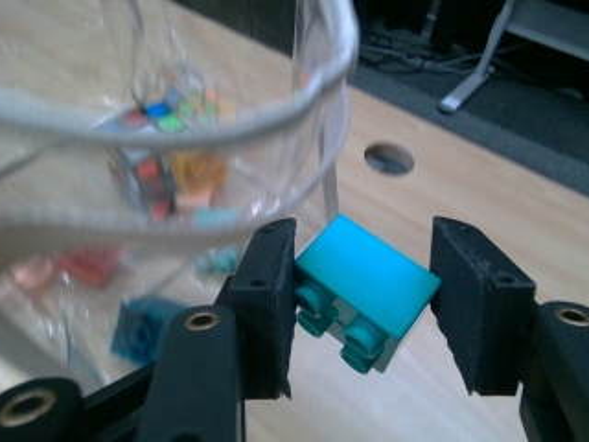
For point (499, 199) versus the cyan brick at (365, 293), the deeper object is point (499, 199).
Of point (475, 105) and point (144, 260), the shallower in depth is point (144, 260).
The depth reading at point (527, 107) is one hundred sixty-nine centimetres.
